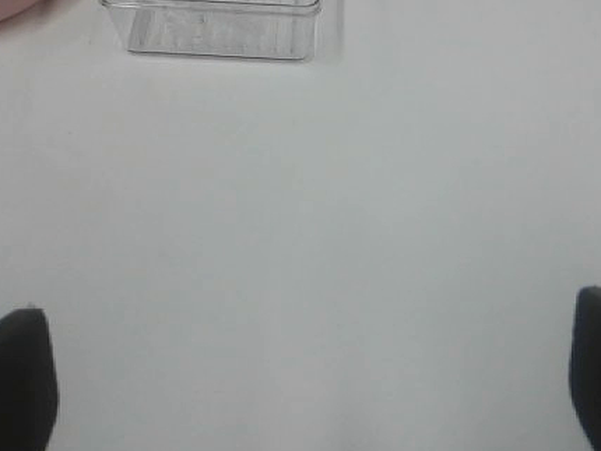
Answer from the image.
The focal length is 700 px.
Prompt: Taking depth into account, what's the distance between pixel (309, 380) and pixel (105, 250) (cm)? Return JSON.
Response: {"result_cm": 12.6}

Prompt: Taking depth into account, what's the distance between pixel (597, 84) and pixel (554, 211) (cm)? Return JSON.
Response: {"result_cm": 10.5}

Prompt: Taking depth into account, what's the distance between pixel (457, 90) and pixel (496, 214) (cm)? Return JSON.
Response: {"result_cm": 9.1}

